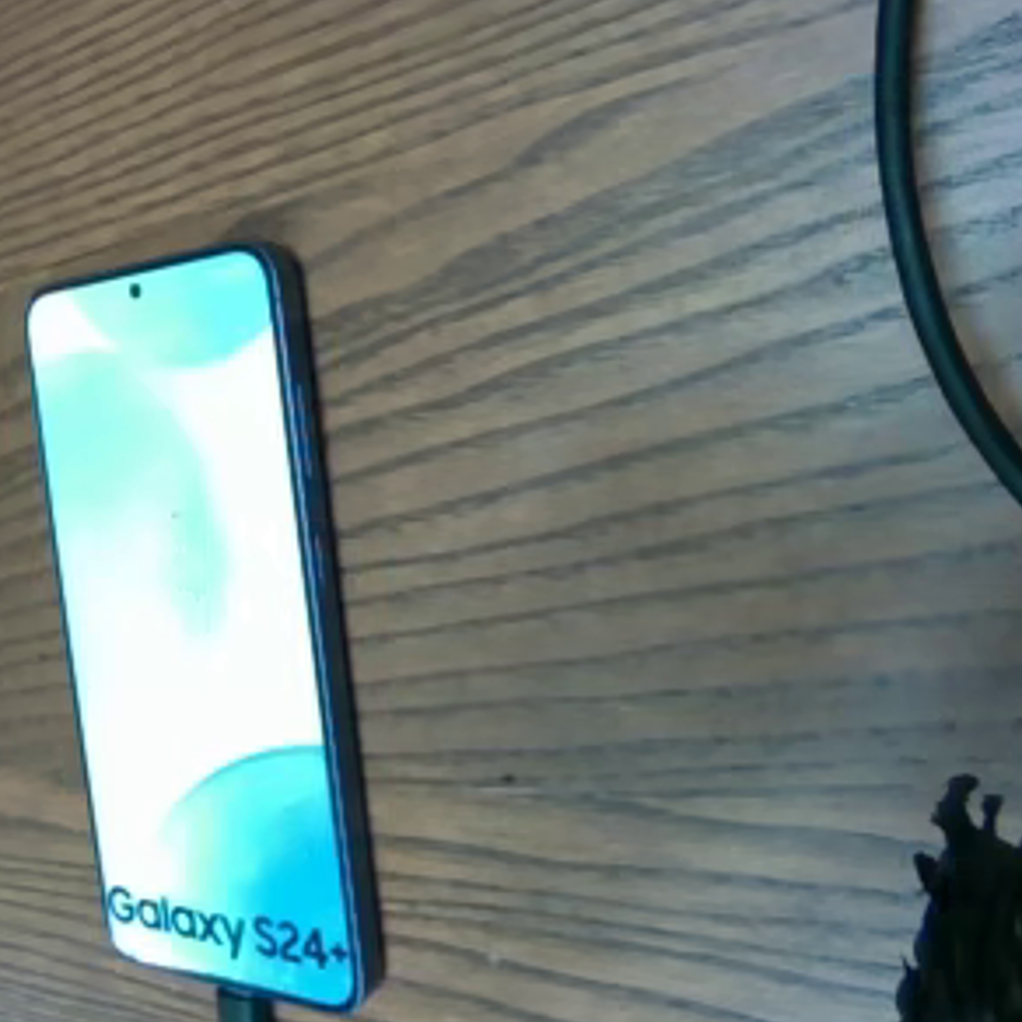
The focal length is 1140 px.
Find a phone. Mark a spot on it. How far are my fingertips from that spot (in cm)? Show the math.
Where the fingertips would meet: at (382, 891), depth: about 9.5 cm
Phone: at (173, 393), depth: about 23.8 cm
Forward = object depth - fingertip depth = 23.8 - 9.5 = 14.3 cm
Right of the fingertips: about -4.4 cm
Down from the fingertips: about -5.2 cm
Distance = sqrt(forward^2 + right^2 + down^2) = sqrt(14.3^2 + (-4.4)^2 + (-5.2)^2) = 15.8 cm
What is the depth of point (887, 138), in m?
0.166
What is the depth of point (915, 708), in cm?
17.5
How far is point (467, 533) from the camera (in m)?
0.214
